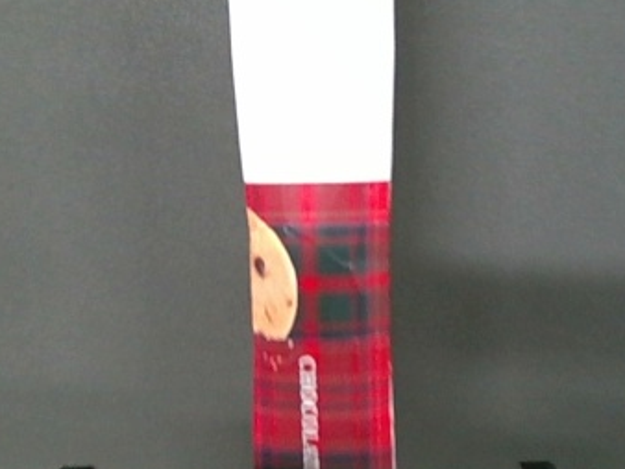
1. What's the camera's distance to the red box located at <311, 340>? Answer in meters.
0.184 meters
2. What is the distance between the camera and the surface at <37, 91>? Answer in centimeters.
26.9 centimeters
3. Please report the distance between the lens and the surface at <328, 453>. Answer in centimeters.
18.9 centimeters
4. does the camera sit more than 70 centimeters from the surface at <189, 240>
No
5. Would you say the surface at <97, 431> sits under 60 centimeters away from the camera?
Yes
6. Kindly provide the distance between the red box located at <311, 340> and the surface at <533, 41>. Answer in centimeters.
13.8 centimeters
